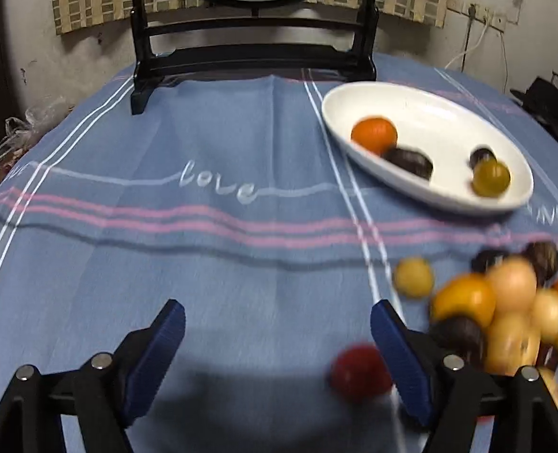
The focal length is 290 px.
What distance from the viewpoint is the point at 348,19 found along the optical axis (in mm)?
853

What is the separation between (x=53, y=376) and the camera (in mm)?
60

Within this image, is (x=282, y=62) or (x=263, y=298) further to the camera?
(x=282, y=62)

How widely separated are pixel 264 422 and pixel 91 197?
21.5 cm

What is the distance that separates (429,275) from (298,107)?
26.3 centimetres

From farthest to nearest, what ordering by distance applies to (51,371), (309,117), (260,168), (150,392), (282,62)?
(282,62), (309,117), (260,168), (51,371), (150,392)

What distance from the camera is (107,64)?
0.902m

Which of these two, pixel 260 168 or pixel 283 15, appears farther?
pixel 283 15

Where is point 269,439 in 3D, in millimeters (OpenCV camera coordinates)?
(-4, 102, 113)

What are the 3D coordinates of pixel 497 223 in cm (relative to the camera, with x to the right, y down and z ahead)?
(20.9, -0.3, 22.3)

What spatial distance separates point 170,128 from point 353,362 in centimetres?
29.1

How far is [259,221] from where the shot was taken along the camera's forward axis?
210 mm

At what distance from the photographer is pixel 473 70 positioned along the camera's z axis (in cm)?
93.2

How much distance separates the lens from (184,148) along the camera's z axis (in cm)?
27.2

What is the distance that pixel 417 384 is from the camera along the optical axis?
0.069 m

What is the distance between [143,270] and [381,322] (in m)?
0.144

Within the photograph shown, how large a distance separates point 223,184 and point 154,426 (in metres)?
0.182

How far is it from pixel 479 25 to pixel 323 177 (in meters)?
1.249

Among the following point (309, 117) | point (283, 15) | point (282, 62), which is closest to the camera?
point (309, 117)

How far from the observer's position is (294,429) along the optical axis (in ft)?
0.384

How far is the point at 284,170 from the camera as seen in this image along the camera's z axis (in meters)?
0.253

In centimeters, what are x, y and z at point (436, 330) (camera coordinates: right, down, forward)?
(8.3, 5.5, 13.0)

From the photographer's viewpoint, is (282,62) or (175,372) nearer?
(175,372)
